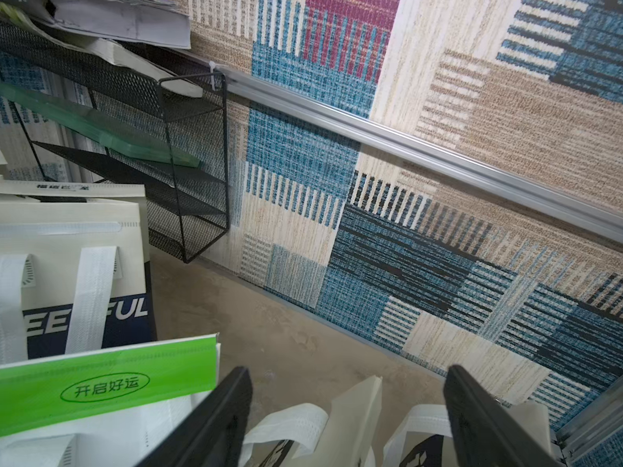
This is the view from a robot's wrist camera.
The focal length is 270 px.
**How far is the white strip @ (x=96, y=260) from my fingertips?**
about 0.283 metres

